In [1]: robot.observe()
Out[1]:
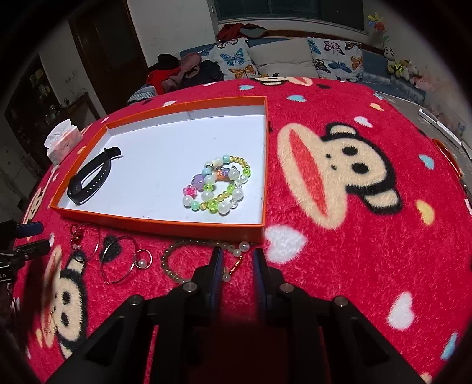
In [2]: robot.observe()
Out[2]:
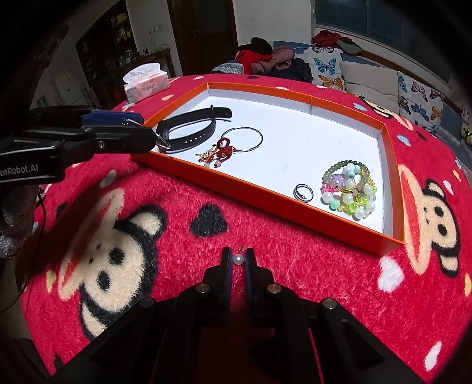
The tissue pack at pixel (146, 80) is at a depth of 34.4 centimetres.
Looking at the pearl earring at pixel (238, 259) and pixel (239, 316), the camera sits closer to pixel (239, 316).
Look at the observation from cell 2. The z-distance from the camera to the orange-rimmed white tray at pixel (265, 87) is 23.8 centimetres.
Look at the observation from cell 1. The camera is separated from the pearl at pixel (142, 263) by 13.3 centimetres.
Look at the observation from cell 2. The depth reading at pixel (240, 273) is 12.3 centimetres.
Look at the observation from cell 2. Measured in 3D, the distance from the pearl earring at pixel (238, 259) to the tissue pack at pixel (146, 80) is 48.1 centimetres.
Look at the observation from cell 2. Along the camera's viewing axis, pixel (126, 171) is 19.9 centimetres out.
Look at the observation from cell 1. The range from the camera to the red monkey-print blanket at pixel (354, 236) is 12.2 centimetres.
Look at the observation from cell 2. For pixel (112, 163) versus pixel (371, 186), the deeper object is pixel (112, 163).
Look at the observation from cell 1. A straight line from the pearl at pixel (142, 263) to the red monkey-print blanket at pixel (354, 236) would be 17.5 centimetres long.
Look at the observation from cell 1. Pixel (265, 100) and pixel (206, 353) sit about 27.3 centimetres from each other.
